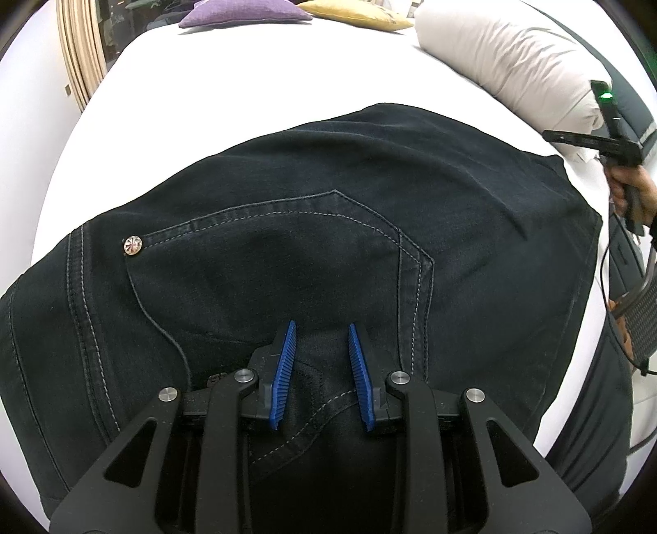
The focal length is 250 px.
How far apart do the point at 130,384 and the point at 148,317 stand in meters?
0.039

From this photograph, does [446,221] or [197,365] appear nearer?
[197,365]

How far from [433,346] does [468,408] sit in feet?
0.246

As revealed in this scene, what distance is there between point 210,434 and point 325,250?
0.103m

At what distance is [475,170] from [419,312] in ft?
0.483

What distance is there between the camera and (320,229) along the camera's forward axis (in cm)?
14.0

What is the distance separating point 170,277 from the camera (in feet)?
0.392

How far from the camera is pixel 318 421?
10.1 cm

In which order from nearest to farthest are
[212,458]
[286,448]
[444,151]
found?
[212,458]
[286,448]
[444,151]

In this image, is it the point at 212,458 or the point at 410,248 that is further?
the point at 410,248

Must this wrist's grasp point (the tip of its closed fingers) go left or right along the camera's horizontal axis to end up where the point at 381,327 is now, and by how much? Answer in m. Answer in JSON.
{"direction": "right", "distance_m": 0.031}

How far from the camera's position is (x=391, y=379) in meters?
0.077

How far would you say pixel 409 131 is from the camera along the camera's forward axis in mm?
182

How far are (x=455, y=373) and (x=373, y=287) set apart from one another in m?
0.073

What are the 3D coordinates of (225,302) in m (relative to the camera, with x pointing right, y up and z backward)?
(-0.048, -0.017, -0.119)

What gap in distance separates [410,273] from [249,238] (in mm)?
92

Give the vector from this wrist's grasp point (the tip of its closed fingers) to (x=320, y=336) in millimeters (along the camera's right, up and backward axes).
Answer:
(-1, 0, 7)

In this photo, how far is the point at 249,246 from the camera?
0.425 feet

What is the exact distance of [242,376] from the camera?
0.076 meters

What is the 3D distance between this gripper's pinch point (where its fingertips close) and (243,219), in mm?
76

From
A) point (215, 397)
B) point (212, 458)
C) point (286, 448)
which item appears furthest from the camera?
point (286, 448)

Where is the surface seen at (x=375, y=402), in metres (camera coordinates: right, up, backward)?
(0.016, -0.042, -0.071)

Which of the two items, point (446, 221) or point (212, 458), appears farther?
point (446, 221)

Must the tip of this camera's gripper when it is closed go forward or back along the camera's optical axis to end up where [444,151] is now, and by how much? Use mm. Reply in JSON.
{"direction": "forward", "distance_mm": 54}

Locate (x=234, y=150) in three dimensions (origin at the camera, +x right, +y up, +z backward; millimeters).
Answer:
(-62, 81, -157)

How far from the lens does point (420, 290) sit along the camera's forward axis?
0.138 meters

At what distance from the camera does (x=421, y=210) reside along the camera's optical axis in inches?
6.23
